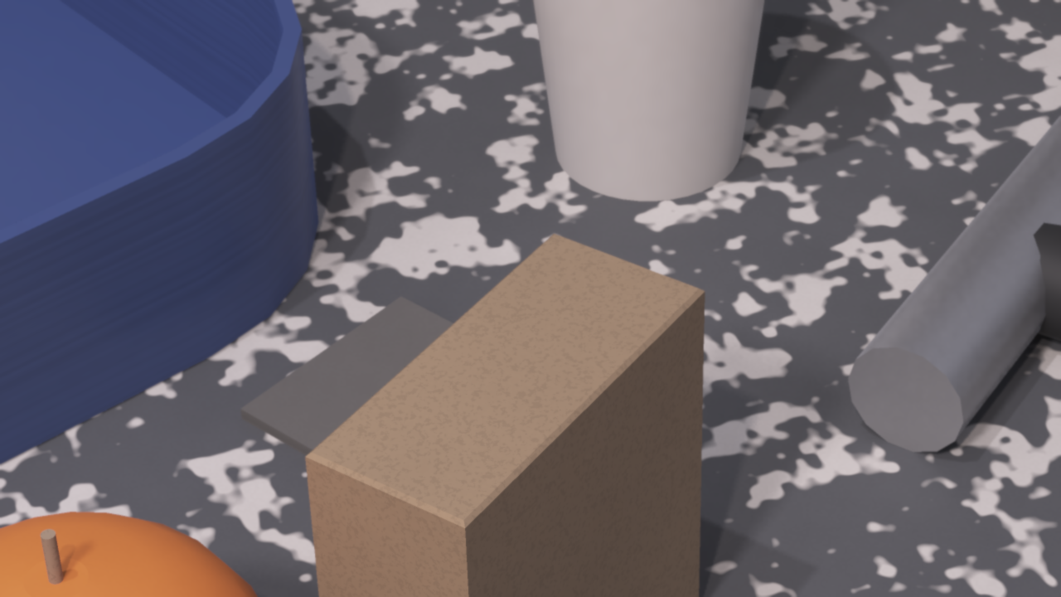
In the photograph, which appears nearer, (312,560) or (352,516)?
(352,516)

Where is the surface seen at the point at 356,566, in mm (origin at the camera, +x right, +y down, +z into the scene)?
(-30, 46, 461)

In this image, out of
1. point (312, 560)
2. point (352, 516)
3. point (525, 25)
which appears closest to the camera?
point (352, 516)

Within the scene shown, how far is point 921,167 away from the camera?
65.8cm

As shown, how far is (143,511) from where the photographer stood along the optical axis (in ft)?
1.853

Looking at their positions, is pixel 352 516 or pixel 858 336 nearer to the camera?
pixel 352 516

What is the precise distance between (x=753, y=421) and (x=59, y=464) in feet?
0.495

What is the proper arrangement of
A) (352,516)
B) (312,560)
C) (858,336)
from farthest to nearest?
1. (858,336)
2. (312,560)
3. (352,516)

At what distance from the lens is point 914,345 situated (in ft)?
1.840

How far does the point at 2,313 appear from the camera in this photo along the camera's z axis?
558 millimetres

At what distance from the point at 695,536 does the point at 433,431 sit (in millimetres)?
85

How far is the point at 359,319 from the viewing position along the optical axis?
61.5 centimetres

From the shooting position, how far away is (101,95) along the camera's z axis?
686 mm

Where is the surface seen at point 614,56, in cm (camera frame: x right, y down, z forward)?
(2.0, -5.6, 62.1)

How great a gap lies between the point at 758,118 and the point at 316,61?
11.8cm

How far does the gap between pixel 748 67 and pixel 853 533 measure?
13.5 cm

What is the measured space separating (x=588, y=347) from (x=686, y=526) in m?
0.059

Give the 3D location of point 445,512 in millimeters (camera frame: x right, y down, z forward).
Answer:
(-14, 35, 439)

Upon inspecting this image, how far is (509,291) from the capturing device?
0.486 metres

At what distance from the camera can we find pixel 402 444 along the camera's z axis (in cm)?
45.3

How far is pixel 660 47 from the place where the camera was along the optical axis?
0.617 m

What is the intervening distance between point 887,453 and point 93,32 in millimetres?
258

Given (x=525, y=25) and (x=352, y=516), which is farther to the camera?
(x=525, y=25)
